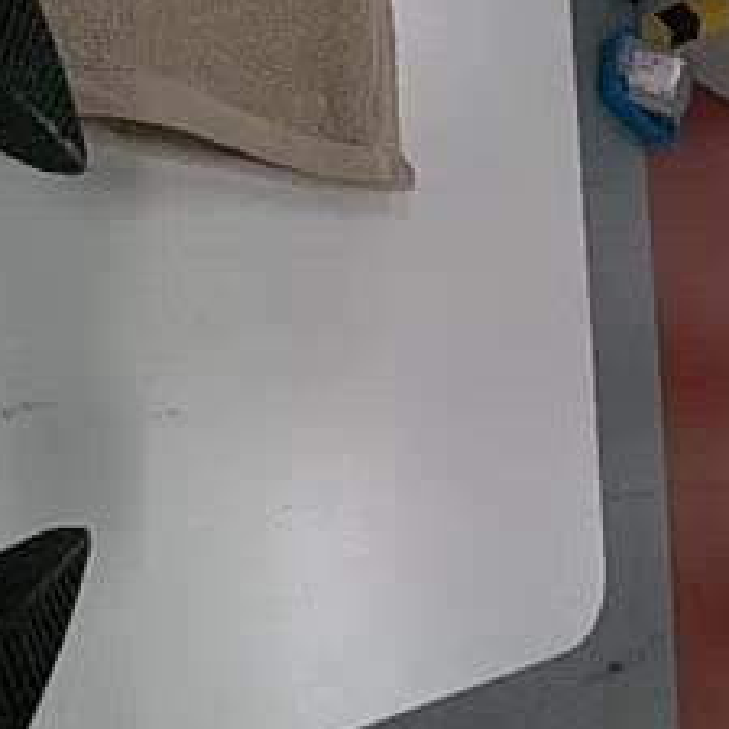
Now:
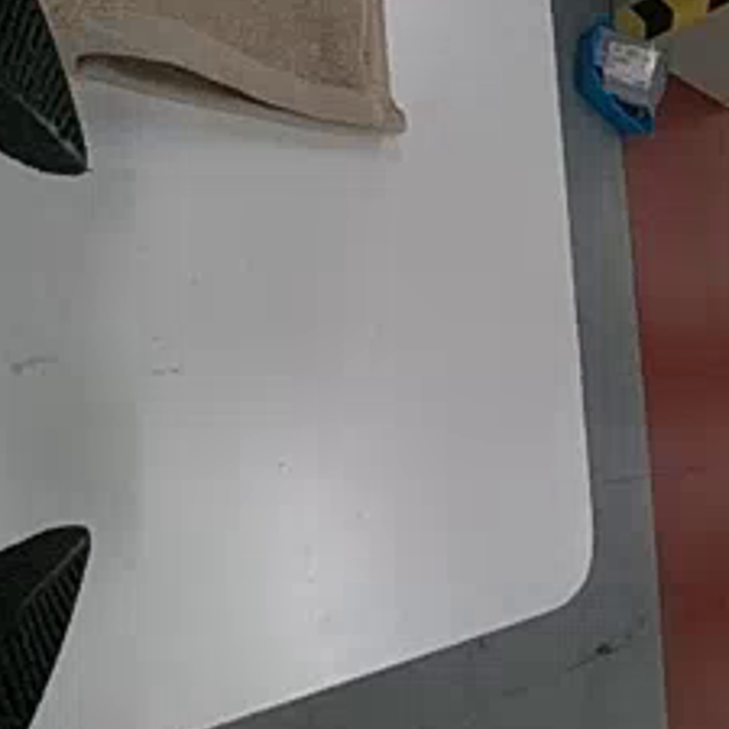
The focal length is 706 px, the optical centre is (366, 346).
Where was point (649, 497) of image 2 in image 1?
[666, 512]
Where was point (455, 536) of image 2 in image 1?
[462, 579]
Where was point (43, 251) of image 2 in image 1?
[38, 291]
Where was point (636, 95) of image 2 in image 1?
[661, 104]
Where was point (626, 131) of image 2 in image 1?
[650, 140]
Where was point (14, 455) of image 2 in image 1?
[3, 504]
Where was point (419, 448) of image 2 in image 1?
[426, 488]
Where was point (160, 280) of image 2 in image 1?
[159, 319]
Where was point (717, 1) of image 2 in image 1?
out of view
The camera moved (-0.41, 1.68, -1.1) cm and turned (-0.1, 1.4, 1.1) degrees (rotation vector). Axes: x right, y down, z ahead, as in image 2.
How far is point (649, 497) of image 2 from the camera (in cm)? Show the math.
In image 1: (666, 512)
Lens distortion: small
Without the rotation = (666, 512) rotated by (0.1, -1.4, -1.1) degrees = (649, 503)
Shift in y = 503 - 497 = 6 px, too small to triangulate
Estimated depth ≈ 199.2 cm
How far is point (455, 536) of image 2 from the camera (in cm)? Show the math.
In image 1: (462, 579)
Lens distortion: small
Without the rotation = (462, 579) rotated by (0.1, -1.4, -1.1) degrees = (449, 575)
Shift in y = 575 - 536 = 39 px
Pixels from centre = 575 - 346 = 229 px
Depth = (focal length × move down - pixels from centre × move ahead) / shift = (706 × 1.68 - 229 × (-1.1)) / 39 = (1186.08 - (-251.9)) / 39 = 1437.98 / 39 = 36.9 cm
